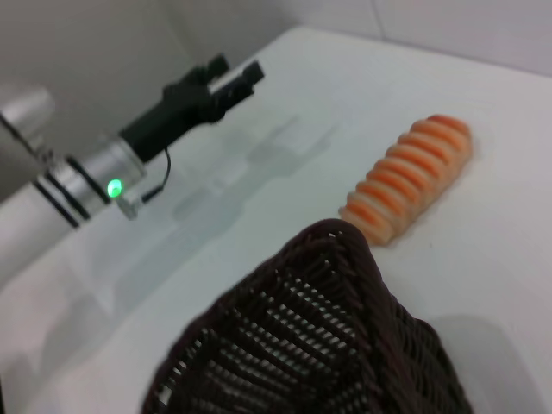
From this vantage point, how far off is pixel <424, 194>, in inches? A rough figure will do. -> 17
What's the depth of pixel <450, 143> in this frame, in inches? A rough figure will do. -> 18
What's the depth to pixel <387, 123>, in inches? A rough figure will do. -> 22
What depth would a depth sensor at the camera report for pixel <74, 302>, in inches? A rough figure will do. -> 23
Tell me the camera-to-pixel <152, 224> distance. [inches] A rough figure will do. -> 24
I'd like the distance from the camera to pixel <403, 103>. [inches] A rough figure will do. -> 23
